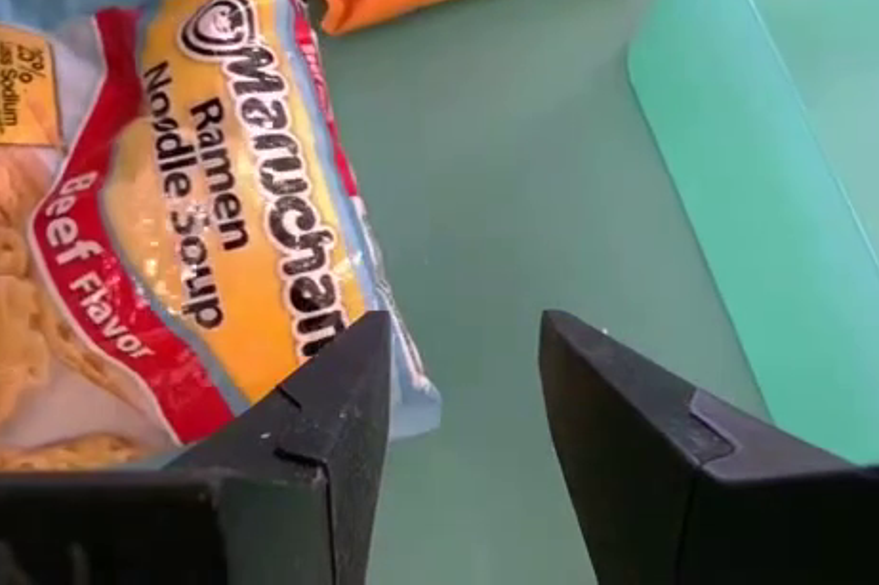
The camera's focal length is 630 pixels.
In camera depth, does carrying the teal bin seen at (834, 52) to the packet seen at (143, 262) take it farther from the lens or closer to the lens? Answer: closer
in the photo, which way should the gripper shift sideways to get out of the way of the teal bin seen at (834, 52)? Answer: left
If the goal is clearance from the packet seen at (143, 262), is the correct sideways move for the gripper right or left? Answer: right
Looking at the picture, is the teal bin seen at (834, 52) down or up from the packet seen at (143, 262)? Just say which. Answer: up
